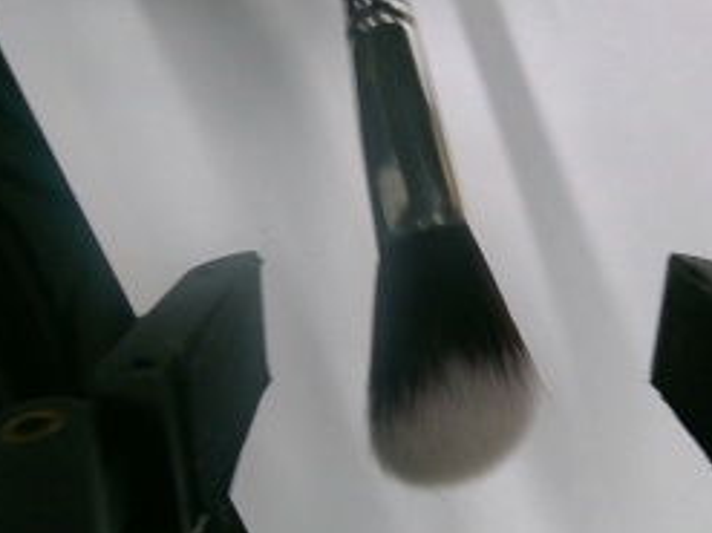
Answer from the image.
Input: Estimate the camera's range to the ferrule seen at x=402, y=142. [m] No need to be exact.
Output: The camera is 0.10m from the ferrule seen at x=402, y=142.
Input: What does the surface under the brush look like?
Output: Plain, pale and whitish-grey
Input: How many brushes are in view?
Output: One
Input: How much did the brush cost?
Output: Can't tell from the photo
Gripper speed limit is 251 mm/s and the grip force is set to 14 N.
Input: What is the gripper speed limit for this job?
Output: 251 mm/s
